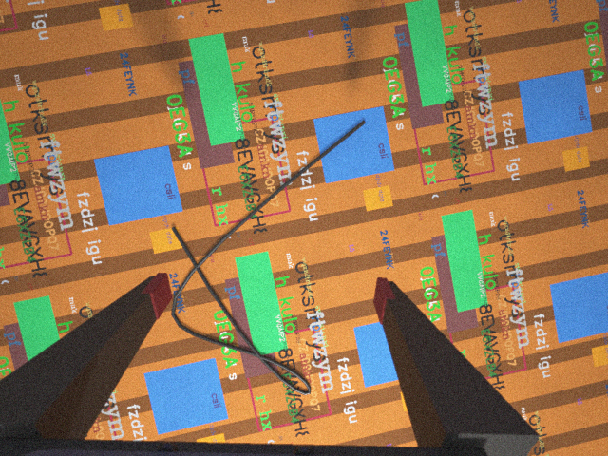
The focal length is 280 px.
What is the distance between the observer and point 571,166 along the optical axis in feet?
0.89

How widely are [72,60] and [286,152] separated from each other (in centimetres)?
19.9

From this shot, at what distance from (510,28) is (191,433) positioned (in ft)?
1.58

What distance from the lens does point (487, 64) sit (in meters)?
0.26

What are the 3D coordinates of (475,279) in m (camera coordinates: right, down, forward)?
(0.165, 0.050, 0.272)

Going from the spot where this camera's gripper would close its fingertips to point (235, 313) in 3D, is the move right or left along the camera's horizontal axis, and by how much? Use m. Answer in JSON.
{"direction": "left", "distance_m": 0.047}

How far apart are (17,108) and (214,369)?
285 mm

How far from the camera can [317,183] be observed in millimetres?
260

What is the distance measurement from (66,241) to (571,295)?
47.6 centimetres

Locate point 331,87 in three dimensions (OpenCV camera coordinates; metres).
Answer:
(0.025, -0.127, 0.257)

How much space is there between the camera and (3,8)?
239 millimetres

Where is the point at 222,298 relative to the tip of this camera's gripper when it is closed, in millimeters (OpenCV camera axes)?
(-58, 33, 110)

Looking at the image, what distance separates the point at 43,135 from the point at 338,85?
10.34 inches

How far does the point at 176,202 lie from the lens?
25.4cm

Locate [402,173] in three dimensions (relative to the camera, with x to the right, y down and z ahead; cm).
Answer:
(9.2, -5.1, 26.4)

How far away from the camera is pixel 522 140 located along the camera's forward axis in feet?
0.88

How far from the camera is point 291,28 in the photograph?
9.95 inches

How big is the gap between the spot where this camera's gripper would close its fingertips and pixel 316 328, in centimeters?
13.5

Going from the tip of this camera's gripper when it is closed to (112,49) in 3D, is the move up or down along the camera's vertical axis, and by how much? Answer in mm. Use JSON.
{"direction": "up", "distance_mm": 186}

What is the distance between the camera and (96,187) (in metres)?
0.25

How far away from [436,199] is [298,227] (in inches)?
5.21

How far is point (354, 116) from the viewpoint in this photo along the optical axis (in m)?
0.26
